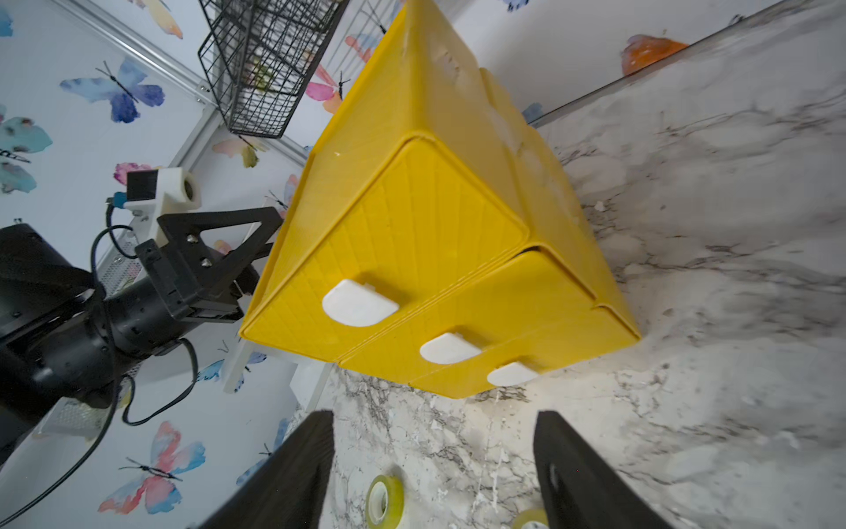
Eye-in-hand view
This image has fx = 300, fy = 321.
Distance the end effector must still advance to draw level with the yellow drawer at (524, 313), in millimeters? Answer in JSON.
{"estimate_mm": 86}

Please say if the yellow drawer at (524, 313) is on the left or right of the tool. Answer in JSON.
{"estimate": "right"}

